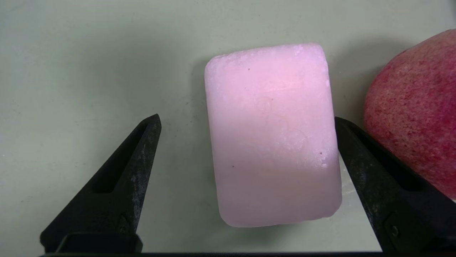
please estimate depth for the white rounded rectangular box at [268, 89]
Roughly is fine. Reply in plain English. The camera is separated from the white rounded rectangular box at [268, 89] by 11 cm.
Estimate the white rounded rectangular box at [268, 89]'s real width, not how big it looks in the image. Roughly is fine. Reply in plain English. The estimated width of the white rounded rectangular box at [268, 89] is 6 cm.
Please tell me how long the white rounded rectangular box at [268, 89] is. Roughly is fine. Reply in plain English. The longest visible dimension of the white rounded rectangular box at [268, 89] is 8 cm.
